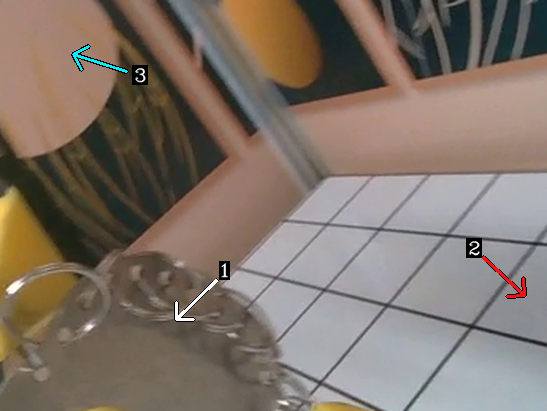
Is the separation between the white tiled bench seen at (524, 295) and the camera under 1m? yes
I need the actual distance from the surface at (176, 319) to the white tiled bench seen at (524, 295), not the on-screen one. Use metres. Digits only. 0.43
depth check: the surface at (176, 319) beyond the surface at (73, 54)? no
